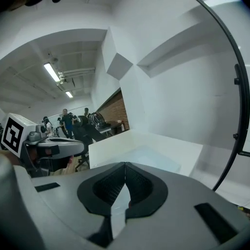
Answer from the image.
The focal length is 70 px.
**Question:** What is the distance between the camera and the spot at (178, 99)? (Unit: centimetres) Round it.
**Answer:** 54 cm

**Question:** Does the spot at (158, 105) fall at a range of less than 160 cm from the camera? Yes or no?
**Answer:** yes

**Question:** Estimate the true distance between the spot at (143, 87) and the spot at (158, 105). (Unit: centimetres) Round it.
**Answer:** 25 cm

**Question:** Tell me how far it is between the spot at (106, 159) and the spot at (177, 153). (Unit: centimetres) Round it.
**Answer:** 44 cm

